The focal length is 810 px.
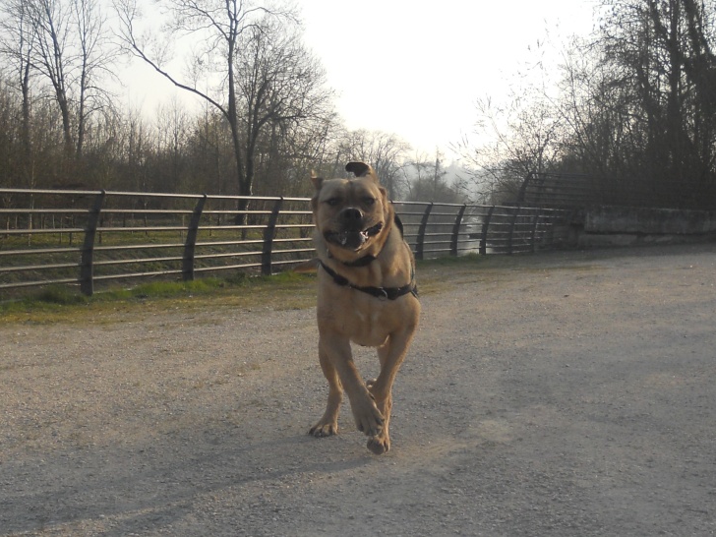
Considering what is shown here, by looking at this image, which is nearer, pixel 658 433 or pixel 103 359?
pixel 658 433

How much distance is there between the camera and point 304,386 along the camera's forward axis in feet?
20.4

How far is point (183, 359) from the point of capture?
7356 mm

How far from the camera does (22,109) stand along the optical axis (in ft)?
82.9

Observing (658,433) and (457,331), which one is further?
(457,331)

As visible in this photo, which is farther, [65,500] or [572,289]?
[572,289]

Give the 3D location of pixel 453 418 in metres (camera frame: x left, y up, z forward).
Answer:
(-0.62, -0.97, 5.24)

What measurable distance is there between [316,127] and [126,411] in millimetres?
28504

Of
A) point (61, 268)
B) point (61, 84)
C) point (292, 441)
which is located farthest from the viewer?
point (61, 84)

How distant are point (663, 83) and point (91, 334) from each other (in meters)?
25.5

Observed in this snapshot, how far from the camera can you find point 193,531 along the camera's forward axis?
11.2 ft

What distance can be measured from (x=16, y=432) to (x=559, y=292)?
947 cm

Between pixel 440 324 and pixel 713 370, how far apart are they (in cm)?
358

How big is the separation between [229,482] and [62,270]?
9.79 meters

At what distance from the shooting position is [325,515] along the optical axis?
358cm

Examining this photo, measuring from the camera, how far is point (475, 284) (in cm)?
1486

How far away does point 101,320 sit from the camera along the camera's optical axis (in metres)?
10.2

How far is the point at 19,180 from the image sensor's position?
762 inches

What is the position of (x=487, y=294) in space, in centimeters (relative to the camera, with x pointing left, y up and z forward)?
(-205, -41, 1287)

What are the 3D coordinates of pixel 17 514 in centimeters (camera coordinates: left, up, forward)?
(149, -108, 359)

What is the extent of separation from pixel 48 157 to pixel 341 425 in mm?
17761

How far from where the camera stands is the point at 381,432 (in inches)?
169

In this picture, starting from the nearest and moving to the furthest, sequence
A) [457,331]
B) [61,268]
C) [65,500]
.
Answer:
1. [65,500]
2. [457,331]
3. [61,268]
